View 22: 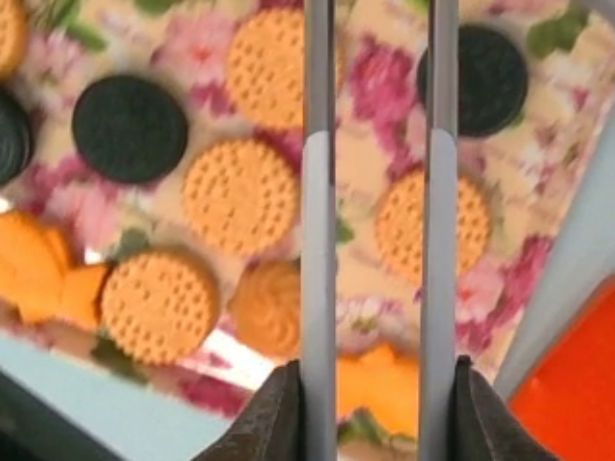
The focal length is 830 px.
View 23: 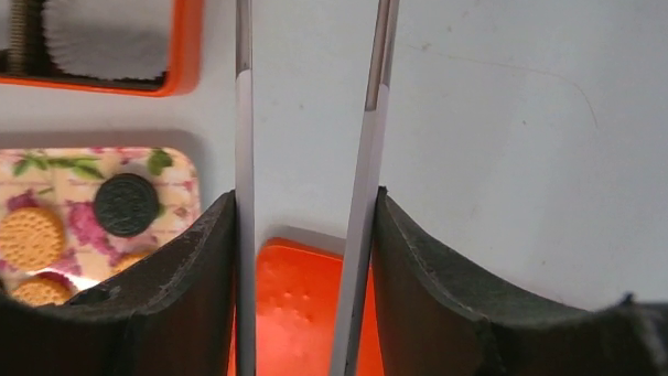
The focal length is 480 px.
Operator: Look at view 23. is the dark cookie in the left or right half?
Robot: left
